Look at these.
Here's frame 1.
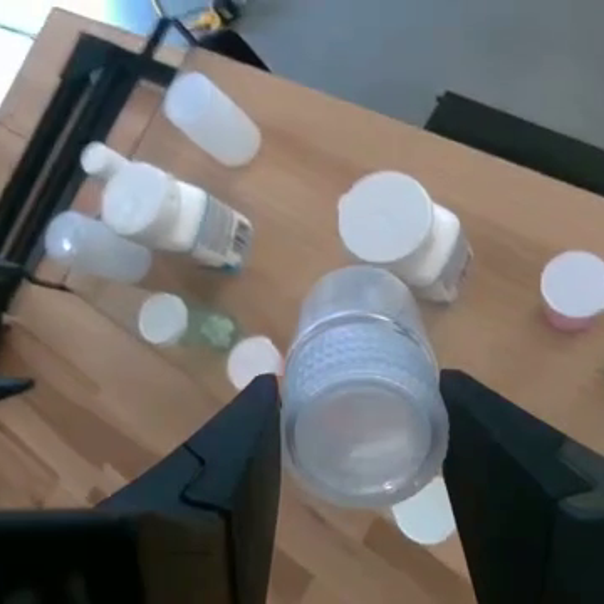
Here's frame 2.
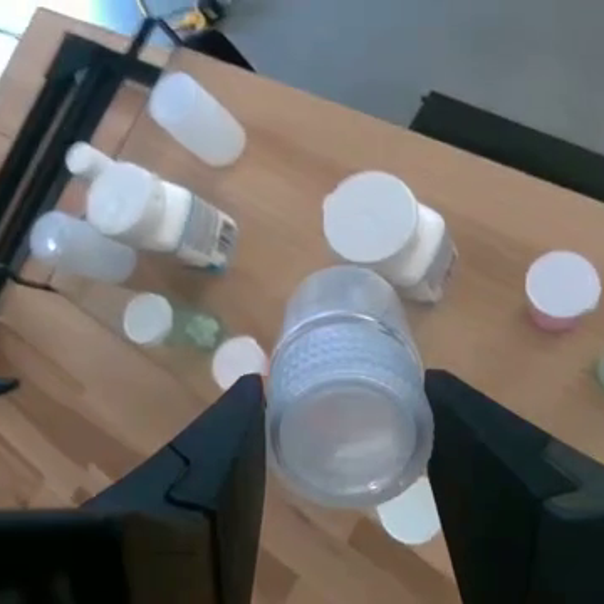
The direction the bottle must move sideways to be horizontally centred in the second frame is right.
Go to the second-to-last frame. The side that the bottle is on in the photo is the left.
